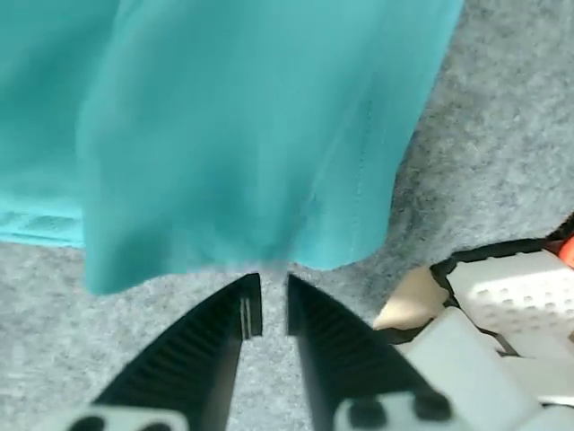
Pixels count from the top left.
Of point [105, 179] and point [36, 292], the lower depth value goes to point [105, 179].
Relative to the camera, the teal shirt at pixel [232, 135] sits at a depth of 13 cm.
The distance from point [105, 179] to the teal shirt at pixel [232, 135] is 4 cm.
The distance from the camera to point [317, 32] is 12 cm.
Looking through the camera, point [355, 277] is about 18 cm away.
